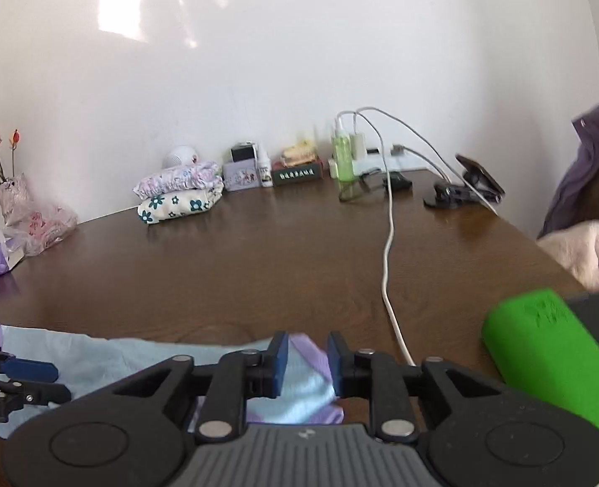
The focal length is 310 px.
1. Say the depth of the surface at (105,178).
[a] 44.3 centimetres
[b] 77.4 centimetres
b
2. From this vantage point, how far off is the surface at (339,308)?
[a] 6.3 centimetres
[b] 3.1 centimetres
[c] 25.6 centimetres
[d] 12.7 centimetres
c
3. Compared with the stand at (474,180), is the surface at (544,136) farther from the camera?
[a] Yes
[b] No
a
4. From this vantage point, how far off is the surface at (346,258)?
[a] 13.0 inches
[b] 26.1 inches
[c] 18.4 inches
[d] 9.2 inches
a
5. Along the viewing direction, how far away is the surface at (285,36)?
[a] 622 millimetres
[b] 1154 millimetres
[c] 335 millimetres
a
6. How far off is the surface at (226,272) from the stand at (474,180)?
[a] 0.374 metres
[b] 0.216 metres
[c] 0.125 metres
a
